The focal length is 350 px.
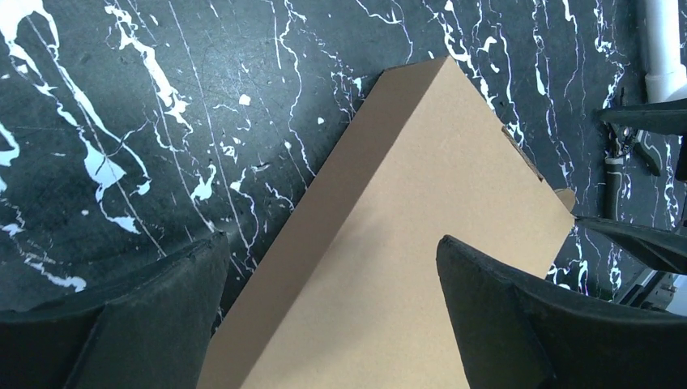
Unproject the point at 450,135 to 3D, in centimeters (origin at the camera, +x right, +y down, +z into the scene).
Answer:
(6.4, -3.5, 19.6)

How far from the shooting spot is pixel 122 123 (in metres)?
0.17

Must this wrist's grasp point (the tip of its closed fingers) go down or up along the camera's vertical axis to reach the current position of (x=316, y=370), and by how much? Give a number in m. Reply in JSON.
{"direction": "down", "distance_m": 0.072}

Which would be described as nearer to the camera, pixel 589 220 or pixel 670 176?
pixel 589 220

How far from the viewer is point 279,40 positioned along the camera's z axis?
20.2 centimetres

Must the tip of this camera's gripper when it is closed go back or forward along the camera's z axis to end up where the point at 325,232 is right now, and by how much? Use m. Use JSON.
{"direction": "forward", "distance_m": 0.032}

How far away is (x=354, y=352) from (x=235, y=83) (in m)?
0.16

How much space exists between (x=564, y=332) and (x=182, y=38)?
199 millimetres

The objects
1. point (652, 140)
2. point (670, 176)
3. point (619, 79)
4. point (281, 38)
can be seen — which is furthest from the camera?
point (670, 176)

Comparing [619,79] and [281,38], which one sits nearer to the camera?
[281,38]

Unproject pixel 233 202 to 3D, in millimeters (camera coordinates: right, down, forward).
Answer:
(-61, 3, 206)

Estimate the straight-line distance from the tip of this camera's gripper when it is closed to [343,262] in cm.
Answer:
3.2

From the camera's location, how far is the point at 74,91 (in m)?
0.16

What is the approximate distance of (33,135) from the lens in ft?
0.52

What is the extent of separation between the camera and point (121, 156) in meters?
0.17

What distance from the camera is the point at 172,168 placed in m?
0.19

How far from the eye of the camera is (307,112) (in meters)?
0.22

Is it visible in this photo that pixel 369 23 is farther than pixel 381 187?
Yes

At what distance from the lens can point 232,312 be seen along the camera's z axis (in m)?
0.21

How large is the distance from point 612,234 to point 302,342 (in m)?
0.26

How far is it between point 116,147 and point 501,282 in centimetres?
18.0

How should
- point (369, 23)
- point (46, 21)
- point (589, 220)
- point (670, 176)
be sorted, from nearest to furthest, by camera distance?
point (46, 21) → point (369, 23) → point (589, 220) → point (670, 176)

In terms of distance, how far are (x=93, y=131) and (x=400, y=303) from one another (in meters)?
0.18

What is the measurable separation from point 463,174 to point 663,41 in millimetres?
359

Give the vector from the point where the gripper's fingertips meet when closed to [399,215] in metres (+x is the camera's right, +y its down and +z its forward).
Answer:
(0.036, -0.008, 0.039)

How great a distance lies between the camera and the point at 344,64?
22.4 centimetres

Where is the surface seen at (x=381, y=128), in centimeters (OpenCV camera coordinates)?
(2.5, -3.9, 19.6)
